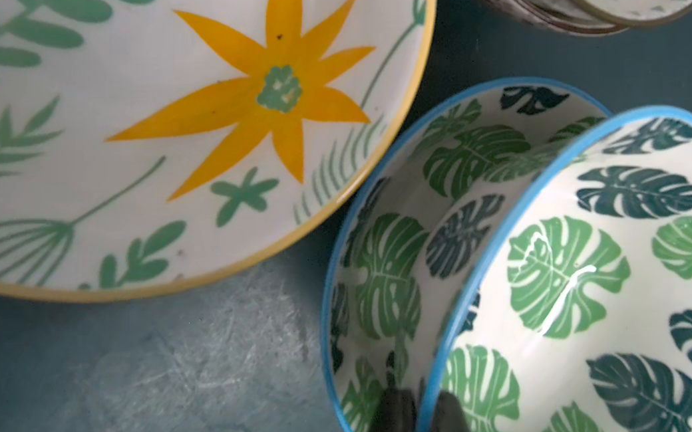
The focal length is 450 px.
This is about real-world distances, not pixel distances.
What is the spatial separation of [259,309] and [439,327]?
9.3 cm

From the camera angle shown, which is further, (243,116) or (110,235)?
(243,116)

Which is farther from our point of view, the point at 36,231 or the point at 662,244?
the point at 662,244

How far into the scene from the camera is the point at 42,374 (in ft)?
0.51

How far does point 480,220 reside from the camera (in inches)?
3.56

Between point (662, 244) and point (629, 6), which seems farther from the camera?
point (662, 244)

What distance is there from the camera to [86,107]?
0.12 m

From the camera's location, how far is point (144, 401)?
16.3cm

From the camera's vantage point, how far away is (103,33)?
123 mm

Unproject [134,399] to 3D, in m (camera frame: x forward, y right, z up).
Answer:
(0.162, -0.064, -0.053)

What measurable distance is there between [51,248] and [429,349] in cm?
7.6

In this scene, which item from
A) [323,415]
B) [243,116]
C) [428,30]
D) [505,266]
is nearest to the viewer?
[428,30]

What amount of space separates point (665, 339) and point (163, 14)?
184 millimetres

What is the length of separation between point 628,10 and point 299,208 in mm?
101

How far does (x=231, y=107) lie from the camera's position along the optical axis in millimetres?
127

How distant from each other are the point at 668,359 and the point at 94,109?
0.621ft

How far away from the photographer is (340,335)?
0.417 ft

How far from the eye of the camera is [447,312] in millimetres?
84

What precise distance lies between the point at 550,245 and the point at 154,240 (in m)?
0.12

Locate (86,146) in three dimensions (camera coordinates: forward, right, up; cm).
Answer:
(11.7, -6.0, 1.6)

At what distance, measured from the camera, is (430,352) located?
85mm

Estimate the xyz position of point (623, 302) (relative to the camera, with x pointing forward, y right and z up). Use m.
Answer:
(0.148, 0.099, -0.029)

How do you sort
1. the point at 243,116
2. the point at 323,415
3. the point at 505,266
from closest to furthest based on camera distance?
the point at 243,116, the point at 505,266, the point at 323,415
